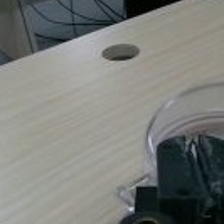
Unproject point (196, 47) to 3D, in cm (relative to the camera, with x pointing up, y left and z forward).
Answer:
(8.3, -11.1, 47.4)

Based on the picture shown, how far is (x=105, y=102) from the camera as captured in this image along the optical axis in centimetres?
38.8

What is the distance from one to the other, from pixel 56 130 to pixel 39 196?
3.27 inches

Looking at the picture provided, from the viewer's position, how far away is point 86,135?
0.344 metres

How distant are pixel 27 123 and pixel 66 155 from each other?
6.8 centimetres

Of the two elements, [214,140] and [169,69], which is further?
[169,69]

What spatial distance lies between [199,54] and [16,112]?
230 mm

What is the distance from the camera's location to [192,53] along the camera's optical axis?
463 mm

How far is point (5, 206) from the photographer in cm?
28.4

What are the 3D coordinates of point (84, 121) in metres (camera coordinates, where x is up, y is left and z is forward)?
(-0.010, 0.025, 0.363)

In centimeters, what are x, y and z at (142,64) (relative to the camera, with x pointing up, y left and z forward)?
(5.7, -3.8, 44.9)

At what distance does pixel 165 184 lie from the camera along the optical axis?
0.282ft

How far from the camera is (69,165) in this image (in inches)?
12.28

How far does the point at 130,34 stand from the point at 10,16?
1.289m

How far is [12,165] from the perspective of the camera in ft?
1.052

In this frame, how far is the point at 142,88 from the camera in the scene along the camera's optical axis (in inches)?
15.92

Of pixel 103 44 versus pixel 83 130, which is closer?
pixel 83 130

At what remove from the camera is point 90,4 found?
1.931 meters

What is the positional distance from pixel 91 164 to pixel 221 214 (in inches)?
9.38

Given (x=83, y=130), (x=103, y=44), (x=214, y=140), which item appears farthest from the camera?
(x=103, y=44)

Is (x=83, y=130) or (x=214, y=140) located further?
(x=83, y=130)

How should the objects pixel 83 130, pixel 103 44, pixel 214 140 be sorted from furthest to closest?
pixel 103 44 → pixel 83 130 → pixel 214 140

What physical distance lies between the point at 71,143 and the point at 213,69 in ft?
0.635
